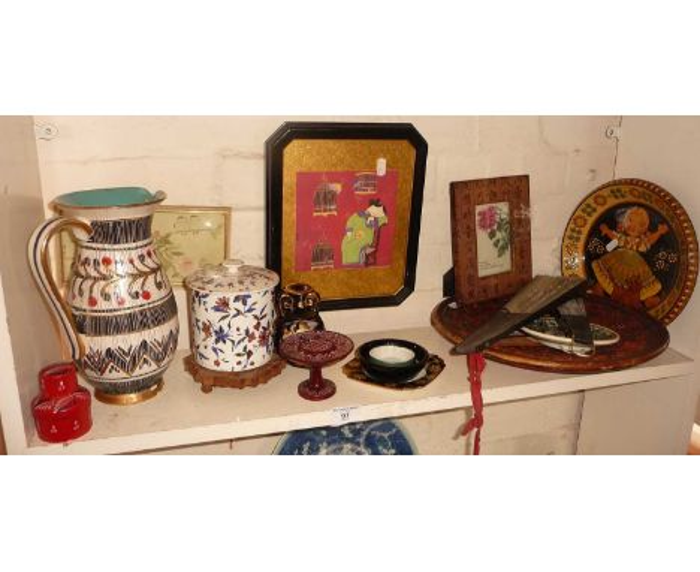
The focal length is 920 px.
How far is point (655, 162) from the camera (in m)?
1.601
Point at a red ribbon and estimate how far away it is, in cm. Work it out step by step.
Position in the image: (476, 399)
Edge pixels: (474, 454), (476, 354)
Apparent size = √((476 − 474)² + (454 − 354)²) = 100 px
Actual size ≈ 15.5 cm
Distance from the camera = focal length × actual size ÷ apparent size = 920 × 15.5 ÷ 100 = 142.6 cm
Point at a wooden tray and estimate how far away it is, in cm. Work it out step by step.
Position in the image: (548, 358)
Edge pixels: (431, 322), (667, 343)
Apparent size = √((667 − 431)² + (343 − 322)²) = 237 px
Actual size ≈ 38.6 cm
Distance from the camera = focal length × actual size ÷ apparent size = 920 × 38.6 ÷ 237 = 149.8 cm
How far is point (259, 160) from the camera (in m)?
1.471
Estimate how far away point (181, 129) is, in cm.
142.1
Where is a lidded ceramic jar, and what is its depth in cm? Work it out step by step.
Position in the image: (232, 316)
Edge pixels: (231, 370), (234, 261)
Apparent size = √((234 − 231)² + (370 − 261)²) = 109 px
Actual size ≈ 16.1 cm
Distance from the camera = focal length × actual size ÷ apparent size = 920 × 16.1 ÷ 109 = 135.9 cm
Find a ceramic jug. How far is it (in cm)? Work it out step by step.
Position in the image: (111, 291)
Edge pixels: (90, 190), (133, 402)
Apparent size = √((133 − 90)² + (402 − 190)²) = 216 px
Actual size ≈ 30.0 cm
Distance from the camera = focal length × actual size ÷ apparent size = 920 × 30.0 ÷ 216 = 127.8 cm
